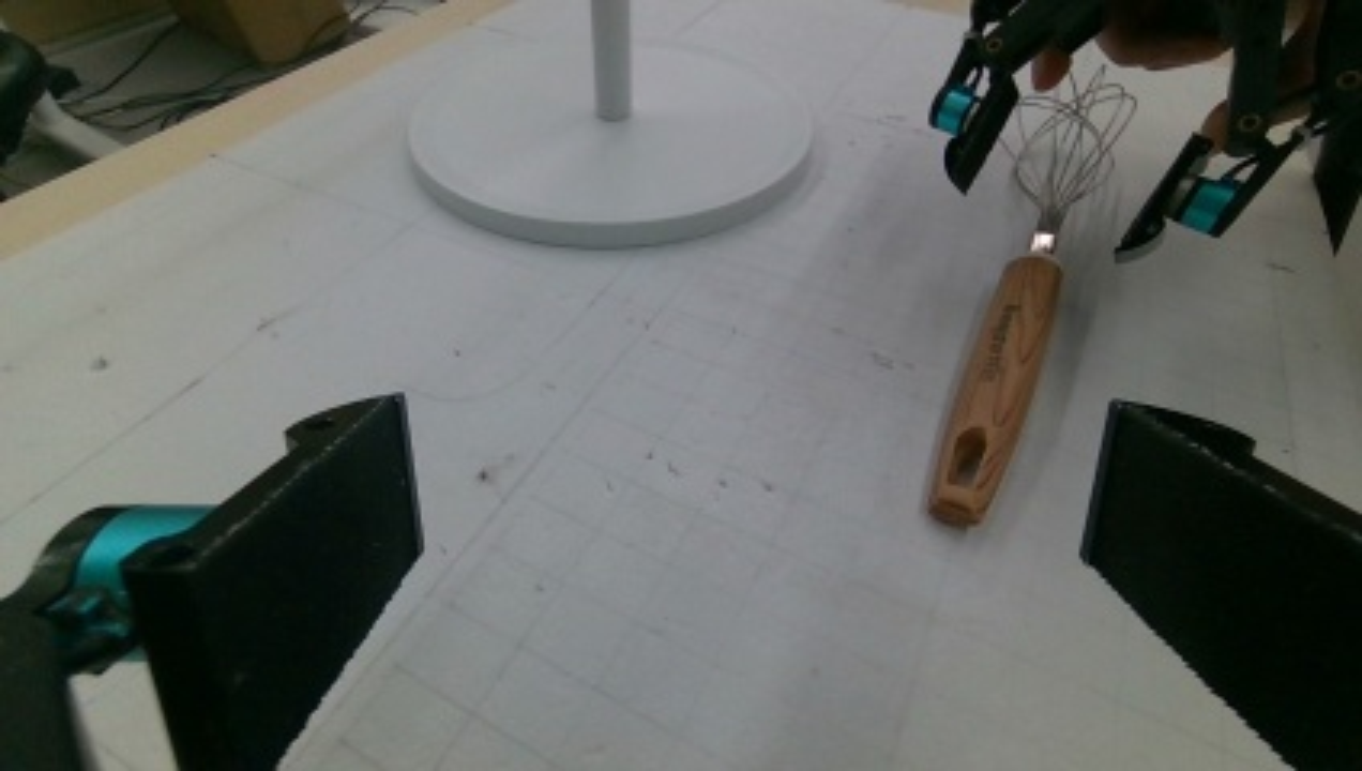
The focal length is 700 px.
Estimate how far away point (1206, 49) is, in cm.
26.5
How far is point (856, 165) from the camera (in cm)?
35.8
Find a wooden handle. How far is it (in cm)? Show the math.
Pixel: (994, 390)
Edge pixels: (963, 379), (1030, 401)
Size in pixels = √((1030 − 963)² + (401 − 379)²) = 71 px
Physical size ≈ 2.2 cm
Distance from the camera = focal length × physical size / size in pixels = 700 × 2.2 / 71 = 21.7 cm
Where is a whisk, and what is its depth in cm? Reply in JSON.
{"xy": [1071, 126], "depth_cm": 39.4}
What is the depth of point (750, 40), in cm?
46.8
